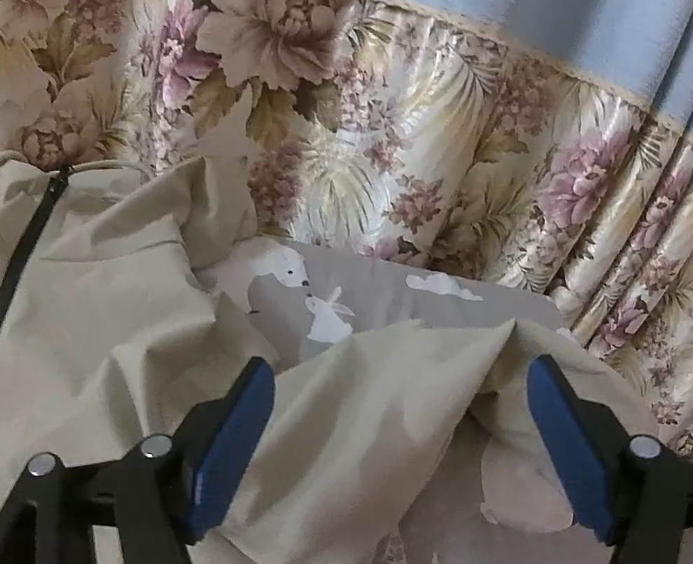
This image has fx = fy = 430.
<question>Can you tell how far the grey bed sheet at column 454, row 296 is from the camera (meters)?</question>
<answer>I'd estimate 0.407 m.</answer>
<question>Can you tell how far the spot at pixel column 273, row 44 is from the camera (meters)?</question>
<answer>I'd estimate 0.379 m.</answer>
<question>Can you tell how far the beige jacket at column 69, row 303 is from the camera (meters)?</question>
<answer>I'd estimate 0.227 m.</answer>
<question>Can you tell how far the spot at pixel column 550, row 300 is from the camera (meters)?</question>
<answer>I'd estimate 0.452 m.</answer>
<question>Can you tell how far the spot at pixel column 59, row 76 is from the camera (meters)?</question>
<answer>I'd estimate 0.369 m.</answer>
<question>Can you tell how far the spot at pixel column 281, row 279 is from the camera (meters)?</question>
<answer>I'd estimate 0.366 m.</answer>
